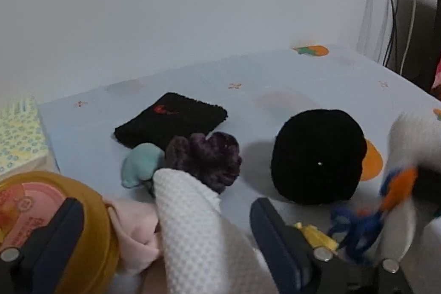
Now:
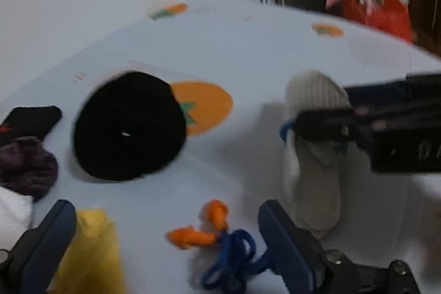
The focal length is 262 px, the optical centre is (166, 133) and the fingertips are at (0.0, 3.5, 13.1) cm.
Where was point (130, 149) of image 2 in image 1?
[318, 178]
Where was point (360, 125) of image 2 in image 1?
out of view
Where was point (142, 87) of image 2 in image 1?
[349, 127]
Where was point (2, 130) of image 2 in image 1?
[158, 111]
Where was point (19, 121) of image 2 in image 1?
[177, 107]
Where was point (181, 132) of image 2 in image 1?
[359, 176]
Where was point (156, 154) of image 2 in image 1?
[340, 189]
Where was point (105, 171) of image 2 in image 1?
[290, 191]
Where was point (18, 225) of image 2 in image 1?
[220, 222]
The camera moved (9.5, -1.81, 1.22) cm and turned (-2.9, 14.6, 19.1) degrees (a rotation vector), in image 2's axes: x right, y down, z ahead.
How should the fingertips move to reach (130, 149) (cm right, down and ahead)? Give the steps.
Match in image 1: (318, 178)
Lens distortion: too large to triangulate
Estimated depth ≈ 17.5 cm
Right of the camera = (x - centre x) × depth / focal length = (130 - 166) × 17.5 / 262 = -2.4 cm
Down from the camera = (y - centre y) × depth / focal length = (149 - 133) × 17.5 / 262 = 1.1 cm
Offset = (right, down, depth) - fingertips = (-2.4, 1.1, 17.5) - (0.0, 3.5, 13.1) = (-2.4, -2.4, 4.4) cm
Between the fingers? no
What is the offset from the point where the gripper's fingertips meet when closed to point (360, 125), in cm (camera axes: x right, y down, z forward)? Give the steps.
Match in image 1: out of view, so can't triangulate
Estimated depth ≈ 11.3 cm
Right of the camera ≈ 10.5 cm
Down from the camera ≈ -0.5 cm
Offset = (right, down, depth) - fingertips = (10.5, -0.5, 11.3) - (0.0, 3.5, 13.1) = (10.5, -4.0, -1.8) cm
Between the fingers? no
